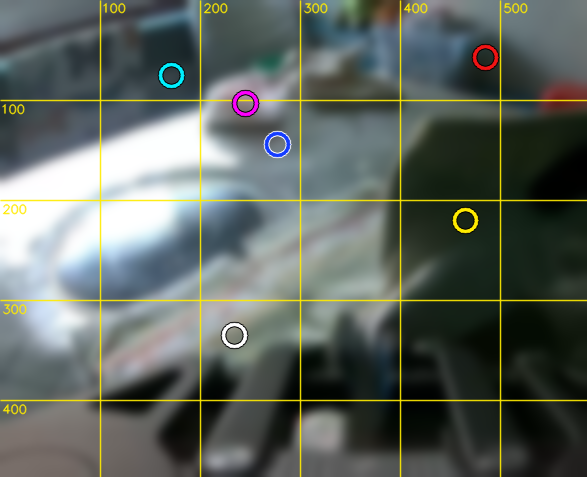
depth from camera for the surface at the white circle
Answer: 32.1 centimetres.
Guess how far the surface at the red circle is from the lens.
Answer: 181.6 centimetres.
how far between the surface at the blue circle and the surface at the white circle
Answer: 38.1 centimetres.
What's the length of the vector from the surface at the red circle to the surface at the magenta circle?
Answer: 154.7 centimetres.
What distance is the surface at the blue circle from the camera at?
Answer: 64.6 centimetres.
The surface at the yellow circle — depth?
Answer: 17.7 centimetres.
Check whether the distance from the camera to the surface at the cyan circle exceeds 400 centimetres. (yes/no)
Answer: No.
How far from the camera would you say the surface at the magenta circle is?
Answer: 70.1 centimetres.
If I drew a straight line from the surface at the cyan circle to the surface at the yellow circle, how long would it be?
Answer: 213.1 centimetres.
